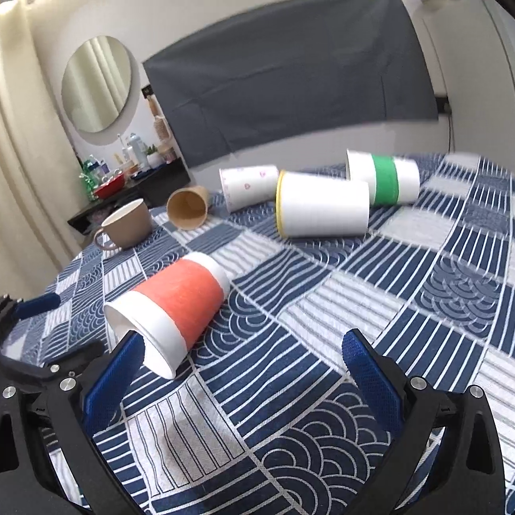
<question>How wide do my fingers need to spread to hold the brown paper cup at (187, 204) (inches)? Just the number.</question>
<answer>2.9</answer>
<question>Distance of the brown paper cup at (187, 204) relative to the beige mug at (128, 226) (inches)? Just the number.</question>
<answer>4.7</answer>
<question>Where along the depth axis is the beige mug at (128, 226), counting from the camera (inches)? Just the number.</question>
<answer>16.2</answer>
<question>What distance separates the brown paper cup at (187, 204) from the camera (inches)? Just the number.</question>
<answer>16.2</answer>
